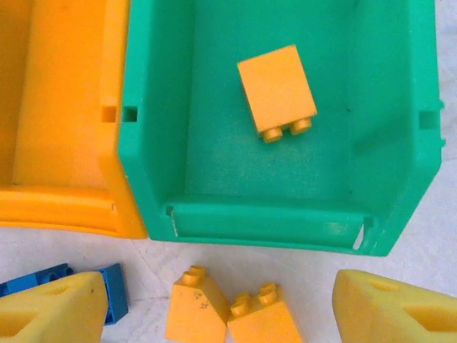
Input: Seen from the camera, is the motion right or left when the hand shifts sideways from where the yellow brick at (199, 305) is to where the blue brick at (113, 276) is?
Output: left
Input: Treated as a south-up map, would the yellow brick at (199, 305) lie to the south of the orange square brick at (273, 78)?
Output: no
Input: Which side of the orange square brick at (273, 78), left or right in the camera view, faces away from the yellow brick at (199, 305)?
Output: right
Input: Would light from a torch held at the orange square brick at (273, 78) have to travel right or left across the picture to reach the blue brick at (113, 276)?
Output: left
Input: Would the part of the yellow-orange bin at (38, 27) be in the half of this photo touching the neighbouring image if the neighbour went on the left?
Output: yes
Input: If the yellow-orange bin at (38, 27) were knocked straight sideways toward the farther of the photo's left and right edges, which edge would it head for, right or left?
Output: right
